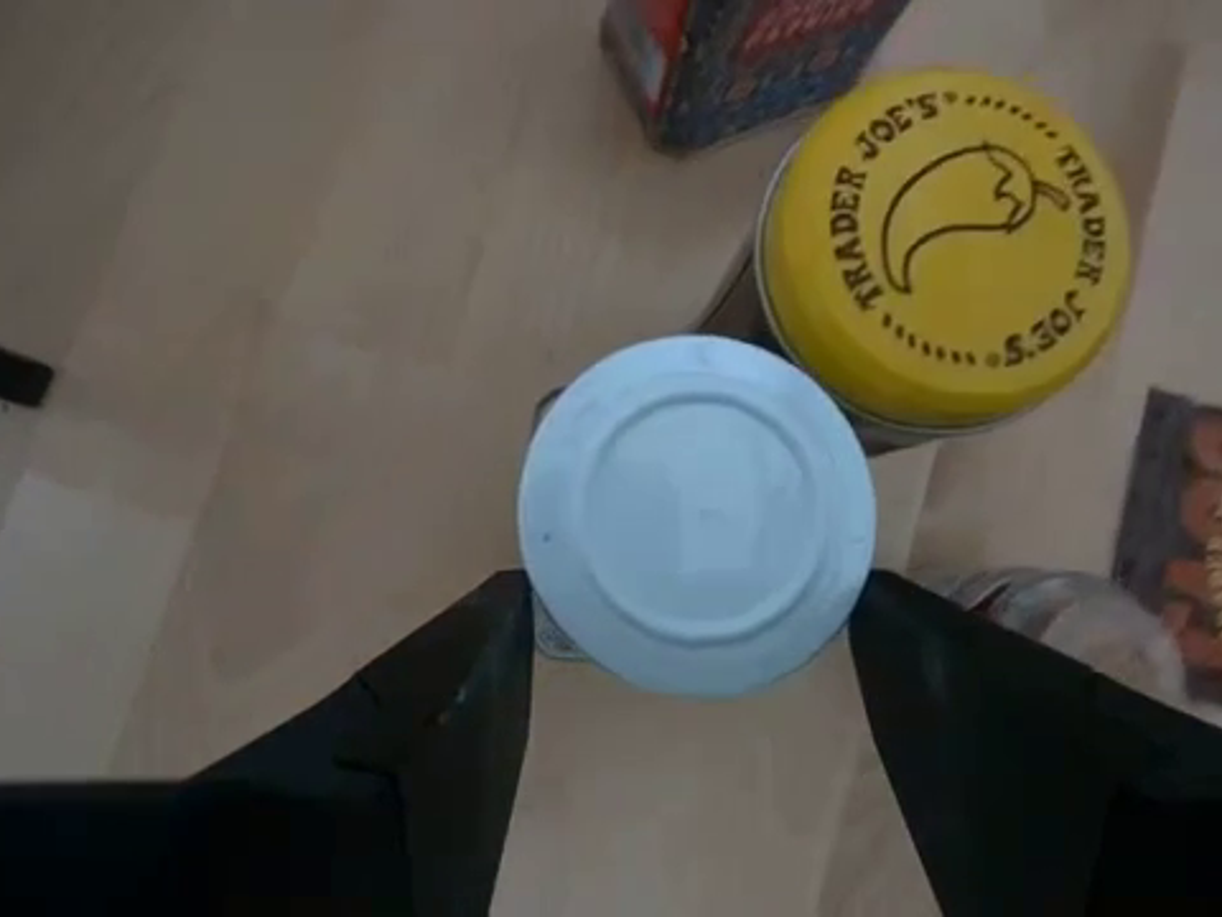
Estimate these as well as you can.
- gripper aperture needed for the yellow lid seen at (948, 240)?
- 5 centimeters
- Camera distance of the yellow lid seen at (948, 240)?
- 11 centimeters
